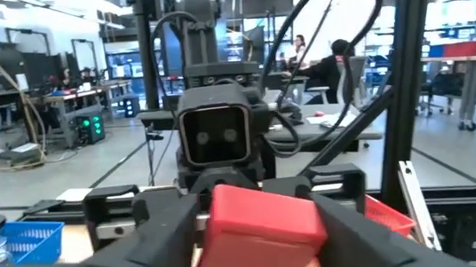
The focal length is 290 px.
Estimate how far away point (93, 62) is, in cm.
485.6
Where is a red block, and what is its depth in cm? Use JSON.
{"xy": [265, 232], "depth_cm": 8.1}
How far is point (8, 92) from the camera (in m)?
3.72
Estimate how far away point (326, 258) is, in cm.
8.9
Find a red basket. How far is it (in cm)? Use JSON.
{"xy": [379, 212], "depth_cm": 45.3}
